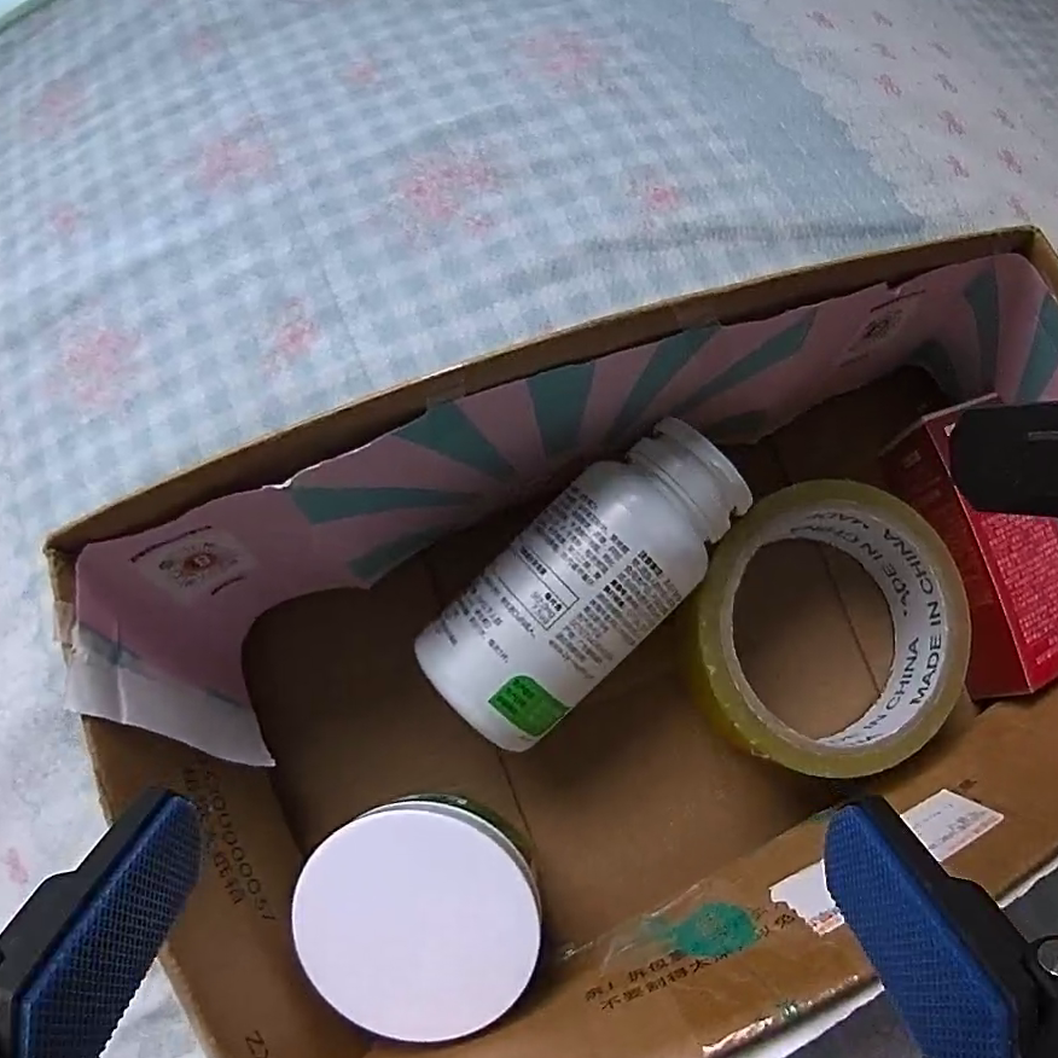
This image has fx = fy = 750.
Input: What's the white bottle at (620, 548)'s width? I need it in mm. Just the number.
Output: 47
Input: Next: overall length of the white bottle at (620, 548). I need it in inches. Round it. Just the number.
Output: 4
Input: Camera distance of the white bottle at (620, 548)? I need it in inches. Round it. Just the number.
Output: 8
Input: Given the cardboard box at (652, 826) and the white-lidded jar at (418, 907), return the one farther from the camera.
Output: cardboard box
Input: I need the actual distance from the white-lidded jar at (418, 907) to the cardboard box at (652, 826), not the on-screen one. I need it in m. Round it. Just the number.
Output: 0.09
